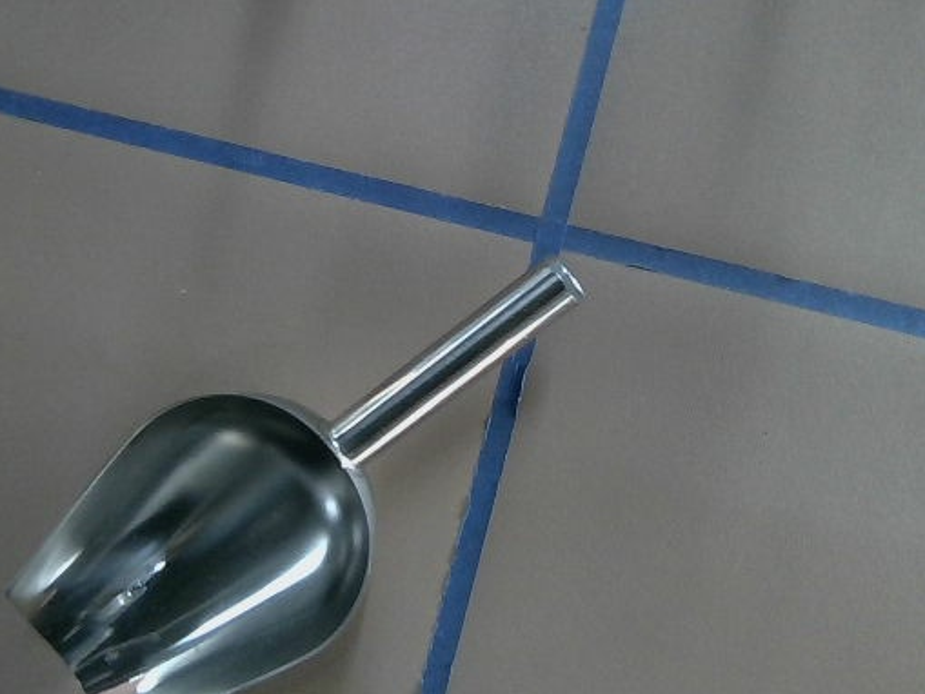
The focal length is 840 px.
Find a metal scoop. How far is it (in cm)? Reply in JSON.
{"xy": [204, 567], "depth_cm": 30.0}
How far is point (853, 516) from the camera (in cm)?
31.4
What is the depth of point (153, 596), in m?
0.303
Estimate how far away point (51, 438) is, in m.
0.332
